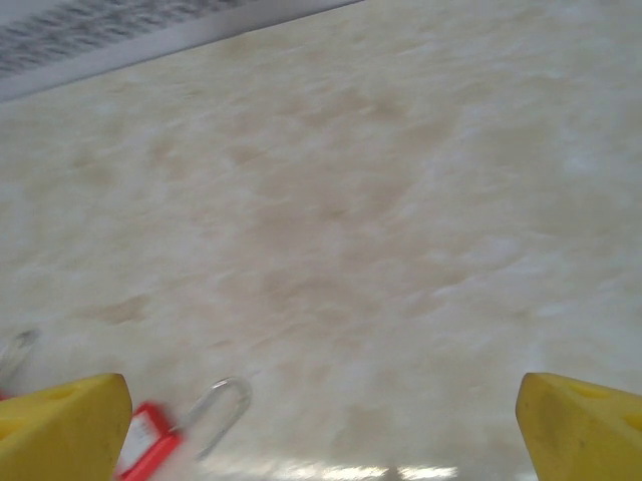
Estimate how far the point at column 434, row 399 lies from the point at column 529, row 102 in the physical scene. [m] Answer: 0.274 meters
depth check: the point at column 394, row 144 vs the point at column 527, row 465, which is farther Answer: The point at column 394, row 144
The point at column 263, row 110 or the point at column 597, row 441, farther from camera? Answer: The point at column 263, row 110
